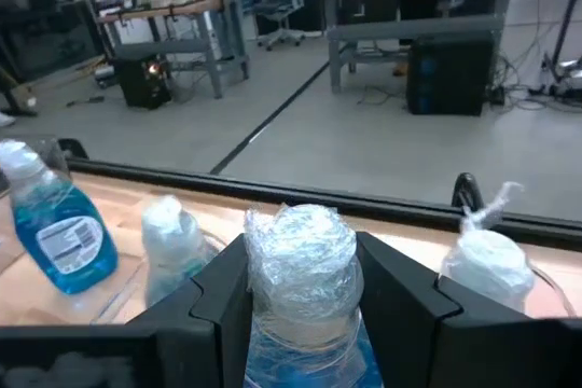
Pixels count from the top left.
Prompt: What's the real length of the small blue bottle at column 61, row 233, longest dimension? A rough figure will do.
Response: Roughly 17 centimeters

Prompt: Find the distance between the small blue bottle at column 61, row 233 and the camera. A rough figure will do.
Response: Roughly 34 centimeters

